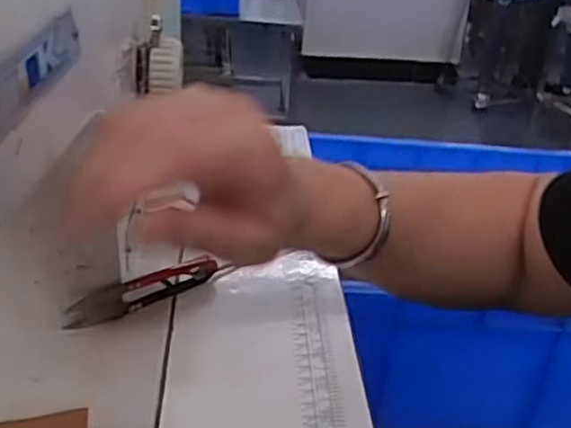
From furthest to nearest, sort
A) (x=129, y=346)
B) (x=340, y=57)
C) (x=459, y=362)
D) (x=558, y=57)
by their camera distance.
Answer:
(x=340, y=57) > (x=558, y=57) > (x=459, y=362) > (x=129, y=346)

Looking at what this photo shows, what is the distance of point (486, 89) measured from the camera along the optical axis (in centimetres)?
264.3

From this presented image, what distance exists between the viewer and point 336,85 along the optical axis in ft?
9.330

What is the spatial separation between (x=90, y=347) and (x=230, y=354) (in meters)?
0.080

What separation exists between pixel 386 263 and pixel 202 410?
0.448ft

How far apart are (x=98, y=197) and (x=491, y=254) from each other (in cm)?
26.6

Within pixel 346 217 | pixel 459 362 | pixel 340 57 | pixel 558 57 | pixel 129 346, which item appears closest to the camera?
pixel 346 217

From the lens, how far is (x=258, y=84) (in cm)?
262.3

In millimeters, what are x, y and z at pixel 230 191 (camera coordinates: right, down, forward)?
(-21, -9, 274)

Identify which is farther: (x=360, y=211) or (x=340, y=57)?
(x=340, y=57)

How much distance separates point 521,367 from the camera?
2.133 ft

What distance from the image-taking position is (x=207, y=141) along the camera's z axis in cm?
26.6

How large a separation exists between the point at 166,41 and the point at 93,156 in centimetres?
20.6

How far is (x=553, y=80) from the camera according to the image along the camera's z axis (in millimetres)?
2675

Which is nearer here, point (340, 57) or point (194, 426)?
point (194, 426)

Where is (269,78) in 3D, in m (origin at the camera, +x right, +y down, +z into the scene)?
(-0.060, -0.510, 2.630)

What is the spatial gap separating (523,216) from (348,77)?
251.2cm

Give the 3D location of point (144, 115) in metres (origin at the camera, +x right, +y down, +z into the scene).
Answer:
(-0.053, -0.037, 0.264)

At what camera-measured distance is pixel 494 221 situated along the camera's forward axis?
16.75 inches

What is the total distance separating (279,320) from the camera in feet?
1.435

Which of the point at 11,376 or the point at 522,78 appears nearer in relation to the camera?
the point at 11,376

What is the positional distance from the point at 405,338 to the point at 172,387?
310mm

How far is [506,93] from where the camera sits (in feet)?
8.985
